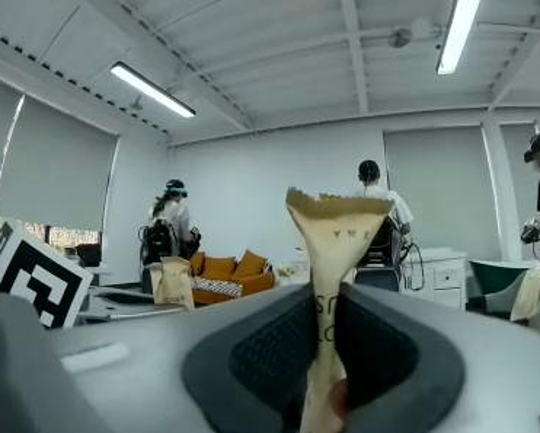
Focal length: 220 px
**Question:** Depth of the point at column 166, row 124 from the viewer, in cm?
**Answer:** approx. 378.0 cm

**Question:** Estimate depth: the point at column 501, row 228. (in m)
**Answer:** approx. 1.912 m

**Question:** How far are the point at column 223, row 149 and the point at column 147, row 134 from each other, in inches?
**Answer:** approx. 58.4 in

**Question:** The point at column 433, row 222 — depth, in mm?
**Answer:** approx. 2371 mm

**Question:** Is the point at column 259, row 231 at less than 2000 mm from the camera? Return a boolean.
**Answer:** false

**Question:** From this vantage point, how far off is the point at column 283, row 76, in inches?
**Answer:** approx. 89.8 in

